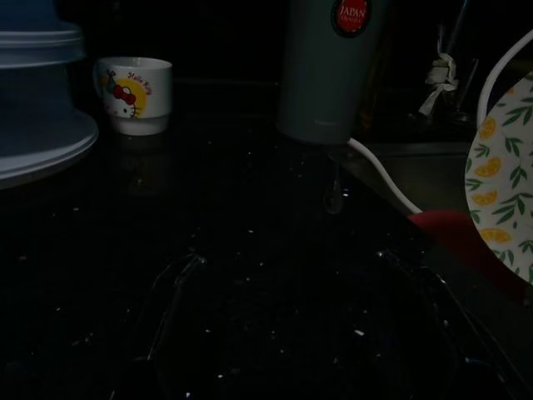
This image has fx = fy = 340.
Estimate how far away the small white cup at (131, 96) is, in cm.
38.7
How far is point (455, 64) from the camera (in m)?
0.586
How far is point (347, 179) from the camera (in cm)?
38.2
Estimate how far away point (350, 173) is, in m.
0.398
